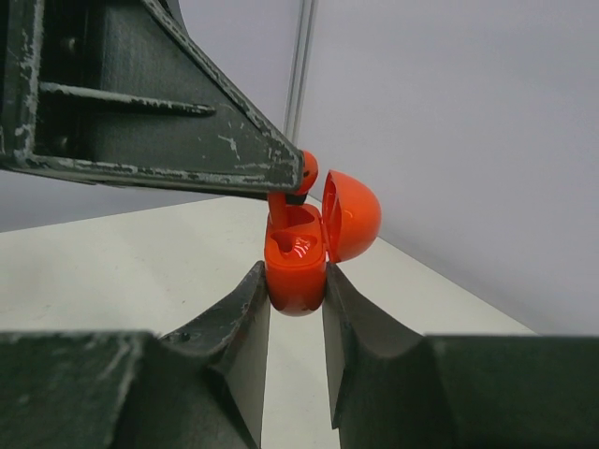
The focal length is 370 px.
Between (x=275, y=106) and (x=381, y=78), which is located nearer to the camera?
(x=381, y=78)

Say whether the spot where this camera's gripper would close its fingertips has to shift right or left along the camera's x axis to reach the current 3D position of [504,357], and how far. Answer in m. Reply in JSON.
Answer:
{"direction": "right", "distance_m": 0.020}

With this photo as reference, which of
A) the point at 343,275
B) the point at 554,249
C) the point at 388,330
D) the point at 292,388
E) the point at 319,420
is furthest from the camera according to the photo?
the point at 554,249

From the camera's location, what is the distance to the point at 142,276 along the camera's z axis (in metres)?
0.536

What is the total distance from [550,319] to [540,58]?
1.286 ft

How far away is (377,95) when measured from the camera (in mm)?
739

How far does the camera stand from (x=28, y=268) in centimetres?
51.0

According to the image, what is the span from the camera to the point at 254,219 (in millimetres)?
756

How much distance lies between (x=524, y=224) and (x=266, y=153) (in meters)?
0.582

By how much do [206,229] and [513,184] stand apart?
1.745 feet

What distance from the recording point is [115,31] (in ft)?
0.378

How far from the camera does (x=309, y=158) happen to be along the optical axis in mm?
127

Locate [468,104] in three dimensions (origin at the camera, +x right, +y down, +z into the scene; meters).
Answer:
(0.279, -0.205, 0.603)

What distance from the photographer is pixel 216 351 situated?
0.062m

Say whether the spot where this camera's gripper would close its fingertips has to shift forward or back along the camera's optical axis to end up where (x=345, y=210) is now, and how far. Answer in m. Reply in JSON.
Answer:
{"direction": "back", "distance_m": 0.037}

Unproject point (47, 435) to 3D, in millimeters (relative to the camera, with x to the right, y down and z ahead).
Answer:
(-20, 17, 29)

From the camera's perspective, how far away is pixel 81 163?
0.354ft

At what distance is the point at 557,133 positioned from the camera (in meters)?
0.516

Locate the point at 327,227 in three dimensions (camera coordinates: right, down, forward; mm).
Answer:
(9, 0, 127)

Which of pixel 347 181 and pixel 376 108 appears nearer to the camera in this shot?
pixel 347 181

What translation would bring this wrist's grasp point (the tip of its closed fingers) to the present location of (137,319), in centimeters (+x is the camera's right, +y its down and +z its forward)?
(-20.6, 10.0, 31.0)

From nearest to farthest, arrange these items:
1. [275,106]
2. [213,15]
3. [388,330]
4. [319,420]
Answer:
[388,330] → [319,420] → [213,15] → [275,106]

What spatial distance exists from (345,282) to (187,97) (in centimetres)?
7.8

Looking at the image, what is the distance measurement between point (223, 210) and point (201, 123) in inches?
26.29

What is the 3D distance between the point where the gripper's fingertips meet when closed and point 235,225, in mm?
584

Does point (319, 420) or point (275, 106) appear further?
point (275, 106)

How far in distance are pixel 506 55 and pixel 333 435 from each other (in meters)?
0.577
